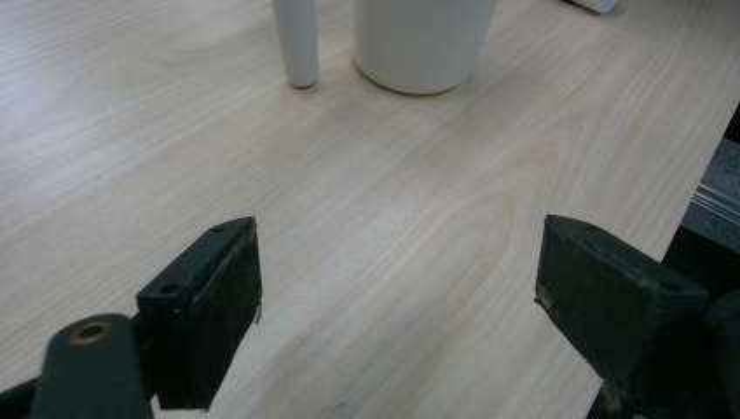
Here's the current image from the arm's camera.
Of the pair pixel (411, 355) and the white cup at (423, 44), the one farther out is the white cup at (423, 44).
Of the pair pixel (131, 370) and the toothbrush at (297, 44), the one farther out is the toothbrush at (297, 44).
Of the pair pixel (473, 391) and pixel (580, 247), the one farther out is pixel (473, 391).
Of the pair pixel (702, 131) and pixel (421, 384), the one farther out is pixel (702, 131).
